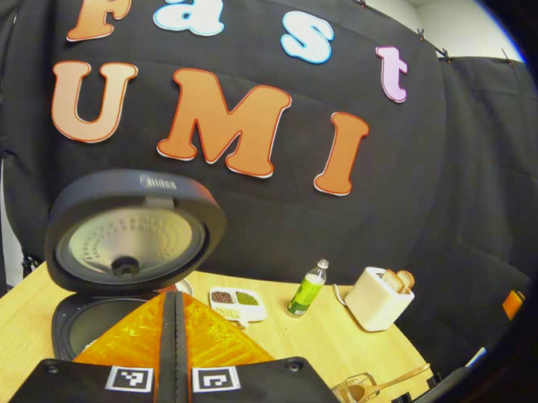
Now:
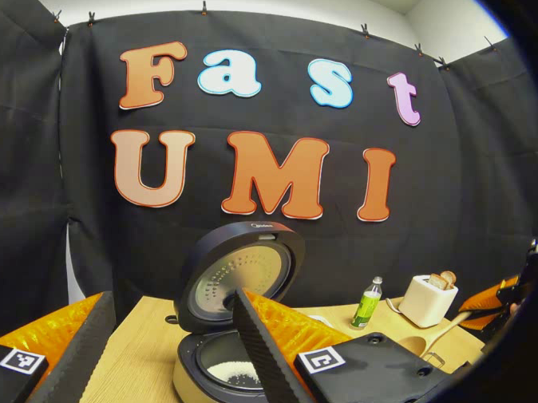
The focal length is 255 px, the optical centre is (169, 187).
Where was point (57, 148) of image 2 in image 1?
[0, 80]
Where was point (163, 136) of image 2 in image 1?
[104, 68]
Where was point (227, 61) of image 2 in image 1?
[190, 0]
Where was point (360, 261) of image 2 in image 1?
[309, 235]
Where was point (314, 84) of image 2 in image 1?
[287, 34]
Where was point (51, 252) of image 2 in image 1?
out of view
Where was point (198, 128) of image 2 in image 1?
[144, 62]
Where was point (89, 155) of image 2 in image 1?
[33, 87]
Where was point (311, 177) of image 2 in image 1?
[265, 130]
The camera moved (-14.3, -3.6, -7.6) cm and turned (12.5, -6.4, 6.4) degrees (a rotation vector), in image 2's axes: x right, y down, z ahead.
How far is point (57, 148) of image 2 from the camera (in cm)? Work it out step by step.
In image 1: (0, 80)
Lens distortion: too large to triangulate
Estimated depth: about 101.4 cm
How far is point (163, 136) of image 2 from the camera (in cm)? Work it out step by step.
In image 1: (104, 68)
Lens distortion: too large to triangulate
Estimated depth: about 93.2 cm
